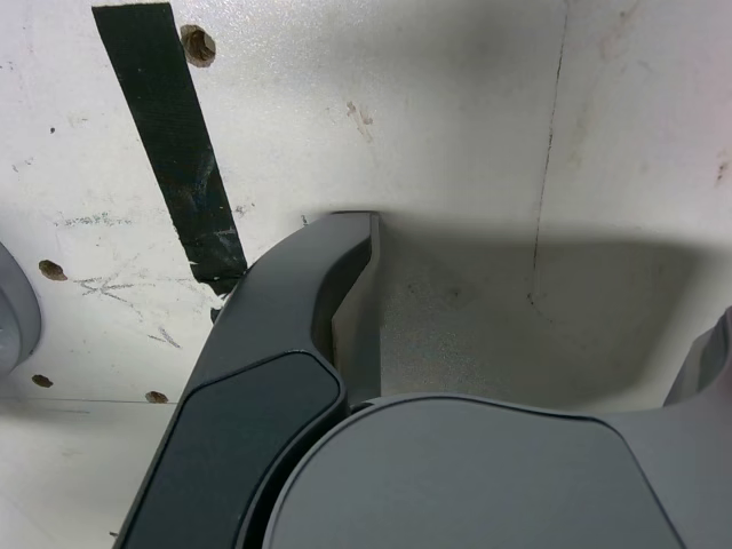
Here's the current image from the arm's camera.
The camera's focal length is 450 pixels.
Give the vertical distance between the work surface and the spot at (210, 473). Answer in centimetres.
Its height is 8.0 centimetres.
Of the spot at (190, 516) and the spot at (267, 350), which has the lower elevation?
The spot at (267, 350) is lower.
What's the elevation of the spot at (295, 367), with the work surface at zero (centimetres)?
Its height is 6.1 centimetres.
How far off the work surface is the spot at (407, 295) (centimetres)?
Its height is 0.0 centimetres.
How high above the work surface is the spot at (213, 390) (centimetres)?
Its height is 6.6 centimetres.
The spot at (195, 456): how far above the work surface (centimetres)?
It's 7.7 centimetres up.
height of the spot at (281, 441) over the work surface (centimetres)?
It's 7.5 centimetres up.
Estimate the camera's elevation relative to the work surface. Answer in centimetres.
It's 11.0 centimetres up.
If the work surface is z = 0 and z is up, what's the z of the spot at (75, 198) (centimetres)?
Its height is 0.0 centimetres.
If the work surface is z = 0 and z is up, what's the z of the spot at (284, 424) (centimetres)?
Its height is 7.2 centimetres.
